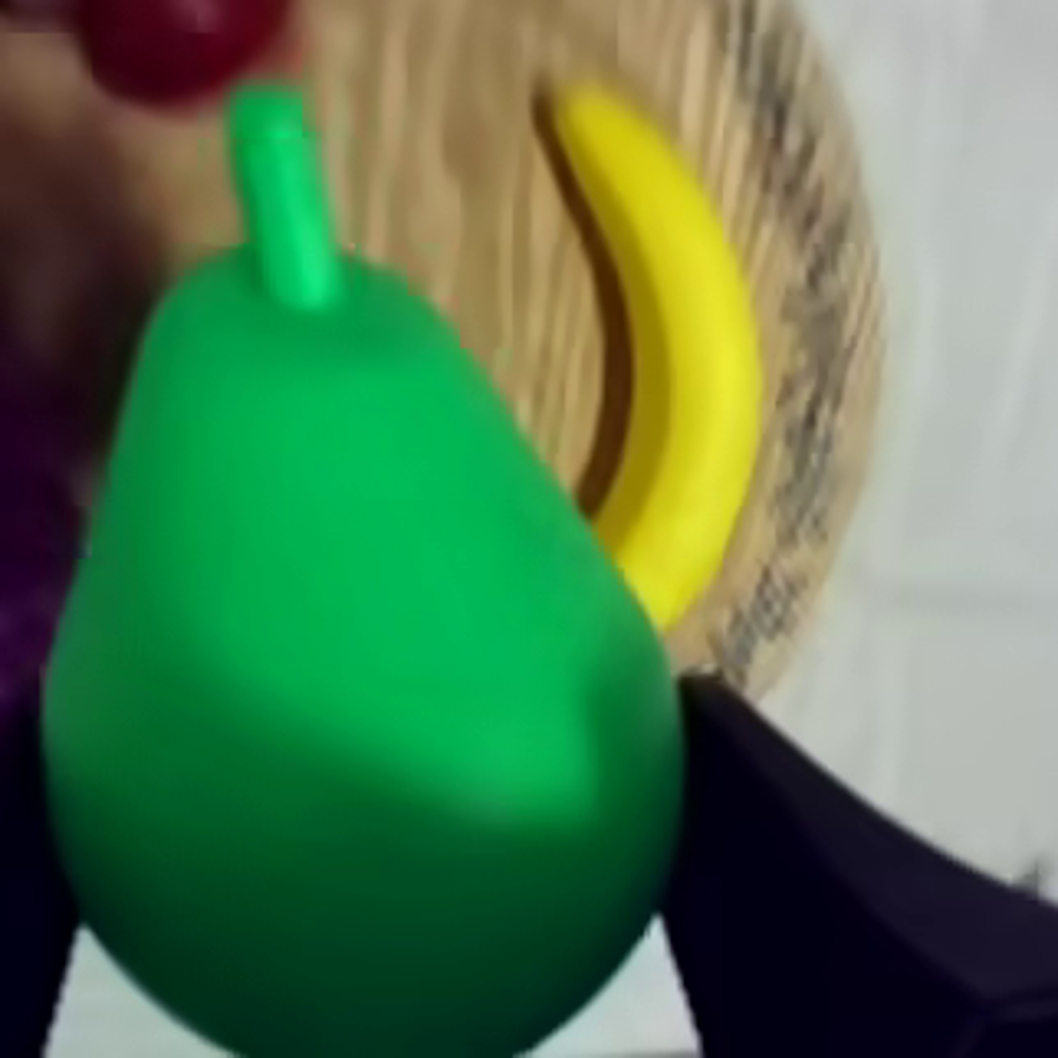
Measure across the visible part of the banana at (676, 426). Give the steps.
Real size ≈ 12.5 cm
Endpoints: (642, 115), (695, 599)
Size in pixels = sqrt((695 - 642)^2 + (599 - 115)^2) = 487 px
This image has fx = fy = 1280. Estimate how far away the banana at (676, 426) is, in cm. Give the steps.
Depth = focal length * real size / size in pixels = 1280 * 12.5 / 487 = 32.9 cm
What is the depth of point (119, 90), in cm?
28.0
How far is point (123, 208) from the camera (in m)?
0.304
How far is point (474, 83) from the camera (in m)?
0.322
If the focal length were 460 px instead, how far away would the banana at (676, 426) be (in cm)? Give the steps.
Depth = focal length * real size / size in pixels = 460 * 12.5 / 487 = 11.8 cm
